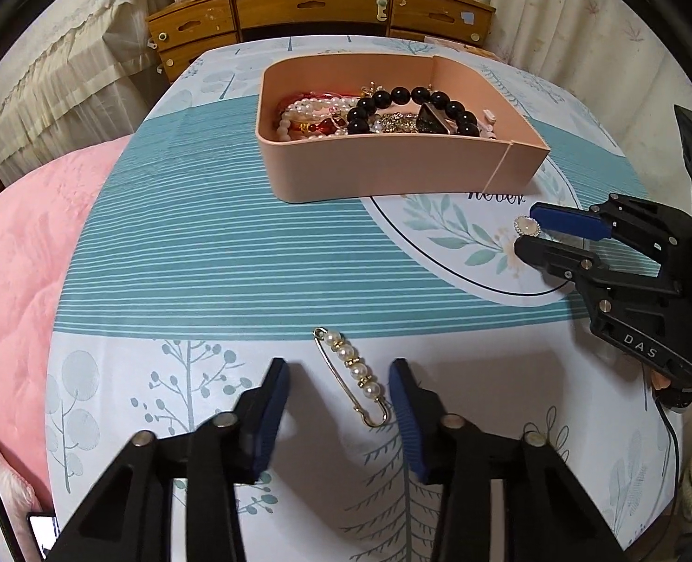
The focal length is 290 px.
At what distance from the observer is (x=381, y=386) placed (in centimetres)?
12.4

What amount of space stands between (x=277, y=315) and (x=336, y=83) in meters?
0.202

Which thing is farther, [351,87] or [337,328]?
[351,87]

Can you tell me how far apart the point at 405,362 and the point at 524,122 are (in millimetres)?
180

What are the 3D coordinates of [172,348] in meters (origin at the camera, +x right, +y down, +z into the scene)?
(-0.091, 0.035, 0.127)

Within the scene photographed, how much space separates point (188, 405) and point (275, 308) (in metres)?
0.068

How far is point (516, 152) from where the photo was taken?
13.9cm

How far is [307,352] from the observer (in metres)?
0.130

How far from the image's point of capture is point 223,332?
13.2cm

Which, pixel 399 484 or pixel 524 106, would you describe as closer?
pixel 399 484

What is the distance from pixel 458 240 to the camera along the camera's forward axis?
0.159m

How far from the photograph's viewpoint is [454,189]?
6.72 inches

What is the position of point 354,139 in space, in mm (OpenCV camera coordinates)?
(5, -69, 127)

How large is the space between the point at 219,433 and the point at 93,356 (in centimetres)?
13.2

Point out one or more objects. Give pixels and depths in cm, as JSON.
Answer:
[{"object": "pearl pin", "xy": [354, 375], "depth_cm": 12.5}]

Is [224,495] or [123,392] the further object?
[123,392]

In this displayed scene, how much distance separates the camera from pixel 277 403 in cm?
9.7

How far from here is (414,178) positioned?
0.159m
